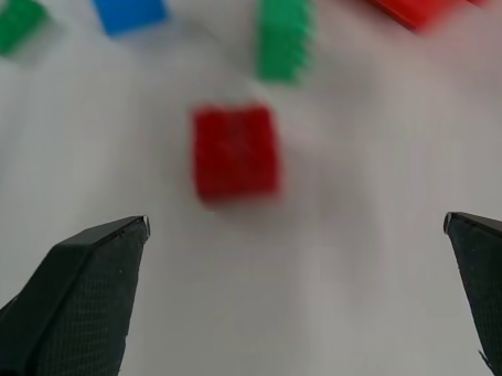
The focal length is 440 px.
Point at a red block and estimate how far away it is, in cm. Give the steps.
Position in the image: (236, 151)
Edges: (233, 107), (237, 197)
Span in pixels = sqrt((237 - 233)**2 + (197 - 107)**2) = 90 px
Physical span ~ 3.8 cm
Depth = focal length * physical span / span in pixels = 440 * 3.8 / 90 = 18.6 cm
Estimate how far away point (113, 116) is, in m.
0.20
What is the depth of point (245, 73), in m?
0.22
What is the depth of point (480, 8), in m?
0.24
